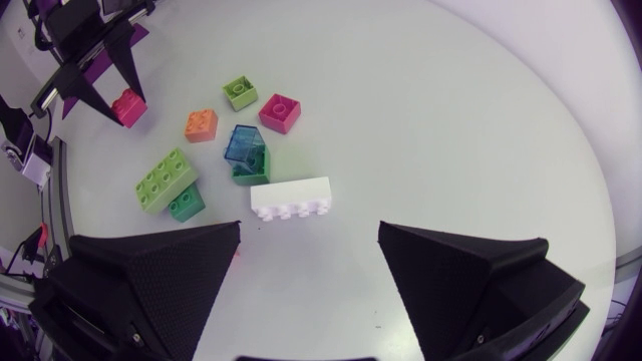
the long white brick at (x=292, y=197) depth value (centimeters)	17.4
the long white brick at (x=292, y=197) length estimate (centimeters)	6.3
